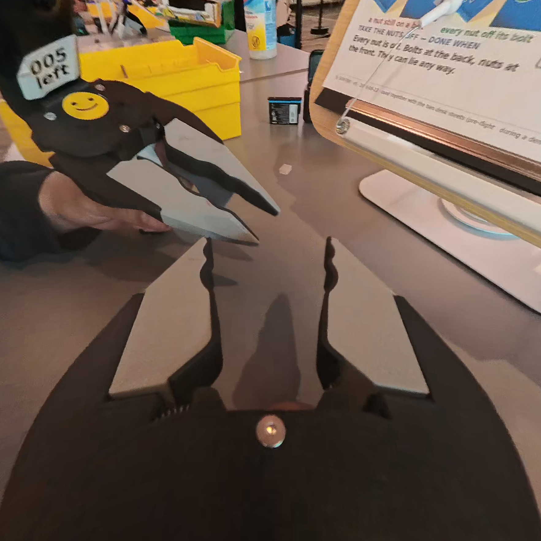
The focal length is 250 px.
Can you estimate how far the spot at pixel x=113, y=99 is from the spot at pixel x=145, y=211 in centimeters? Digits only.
8.8
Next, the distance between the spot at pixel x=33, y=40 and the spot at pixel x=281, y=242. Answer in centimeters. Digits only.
20.3
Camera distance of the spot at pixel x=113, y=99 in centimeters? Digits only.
16.5
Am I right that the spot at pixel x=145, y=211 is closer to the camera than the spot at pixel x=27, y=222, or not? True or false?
True
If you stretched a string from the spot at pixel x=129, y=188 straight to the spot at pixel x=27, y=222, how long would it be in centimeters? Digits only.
14.8
